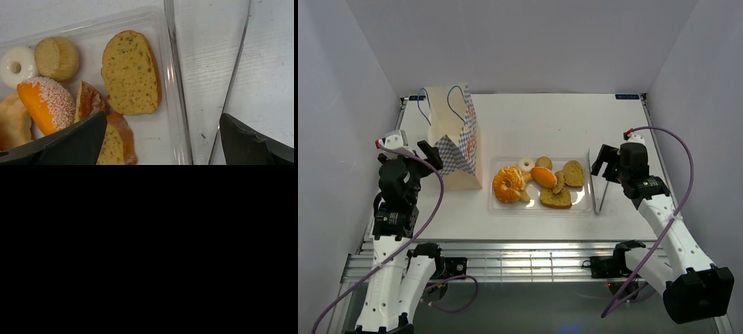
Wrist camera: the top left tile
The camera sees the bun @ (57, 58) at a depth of 0.293 m.
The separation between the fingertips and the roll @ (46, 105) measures 0.184 m.
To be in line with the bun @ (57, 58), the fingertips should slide 0.152 m left.
